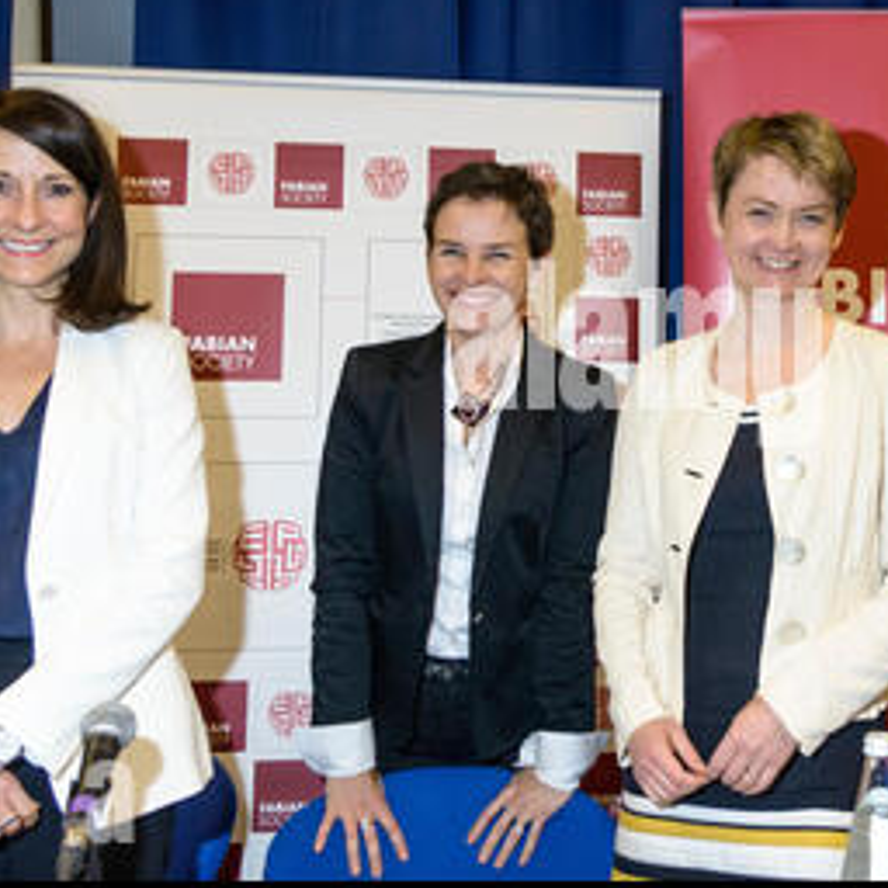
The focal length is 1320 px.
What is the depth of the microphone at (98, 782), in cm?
118.0
